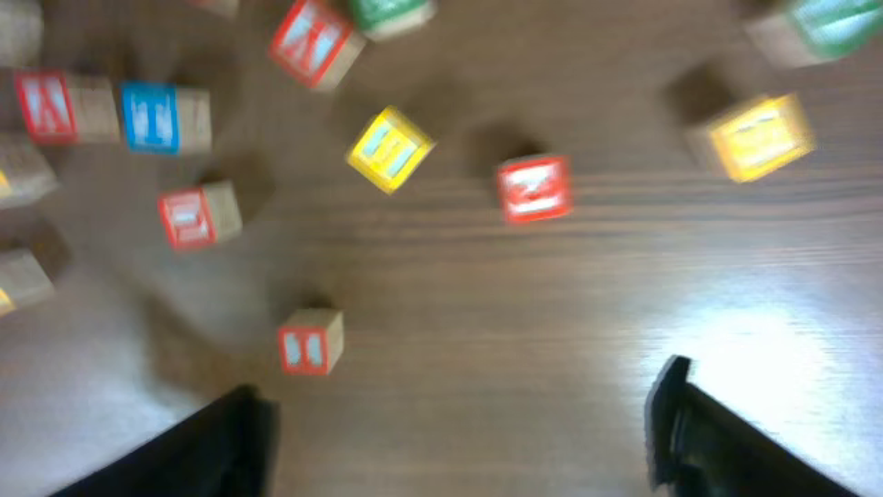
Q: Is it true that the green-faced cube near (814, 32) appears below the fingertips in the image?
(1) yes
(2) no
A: 2
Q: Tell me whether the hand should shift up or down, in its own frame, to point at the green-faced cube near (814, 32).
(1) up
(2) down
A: 1
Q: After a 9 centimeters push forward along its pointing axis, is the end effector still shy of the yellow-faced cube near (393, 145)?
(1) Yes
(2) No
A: 1
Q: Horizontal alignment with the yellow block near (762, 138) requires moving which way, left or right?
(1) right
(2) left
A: 1
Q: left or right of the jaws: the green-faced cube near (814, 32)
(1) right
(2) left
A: 1
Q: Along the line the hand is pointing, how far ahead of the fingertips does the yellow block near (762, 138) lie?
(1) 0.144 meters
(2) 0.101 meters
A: 1
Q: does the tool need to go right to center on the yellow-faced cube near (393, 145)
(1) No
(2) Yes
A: 1
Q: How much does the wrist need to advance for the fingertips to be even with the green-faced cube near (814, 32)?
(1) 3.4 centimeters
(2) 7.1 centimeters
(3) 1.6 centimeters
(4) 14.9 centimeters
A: 4
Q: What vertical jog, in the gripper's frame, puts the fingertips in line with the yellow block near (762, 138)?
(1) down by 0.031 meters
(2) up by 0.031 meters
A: 2
